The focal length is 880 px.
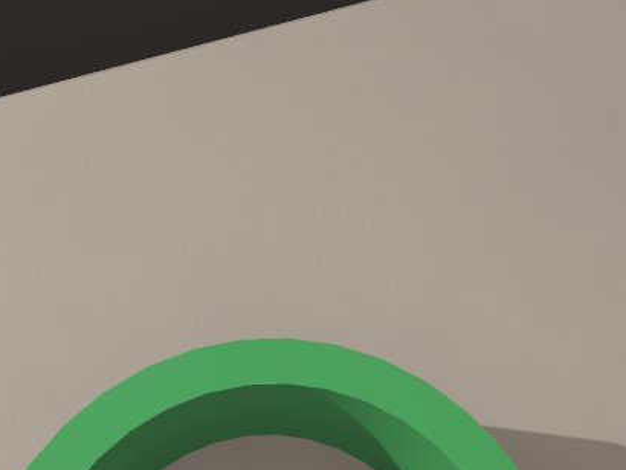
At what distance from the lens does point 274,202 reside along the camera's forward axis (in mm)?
208

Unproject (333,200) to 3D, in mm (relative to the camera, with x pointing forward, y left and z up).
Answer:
(209, -5, 8)

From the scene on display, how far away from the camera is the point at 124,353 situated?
19.1 cm

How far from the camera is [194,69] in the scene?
0.220 meters

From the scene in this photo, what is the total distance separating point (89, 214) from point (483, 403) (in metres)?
0.099

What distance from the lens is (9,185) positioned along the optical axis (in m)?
0.205

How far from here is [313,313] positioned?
198mm

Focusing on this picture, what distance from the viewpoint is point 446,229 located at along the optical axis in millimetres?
208

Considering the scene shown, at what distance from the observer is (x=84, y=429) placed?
137 millimetres

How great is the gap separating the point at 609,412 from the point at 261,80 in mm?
113

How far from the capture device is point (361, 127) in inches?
8.55

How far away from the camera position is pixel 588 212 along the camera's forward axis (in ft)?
0.698

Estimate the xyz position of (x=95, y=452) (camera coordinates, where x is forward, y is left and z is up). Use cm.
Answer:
(13.6, 3.4, -3.4)

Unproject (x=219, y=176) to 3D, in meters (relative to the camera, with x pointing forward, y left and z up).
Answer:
(0.209, 0.022, 0.014)
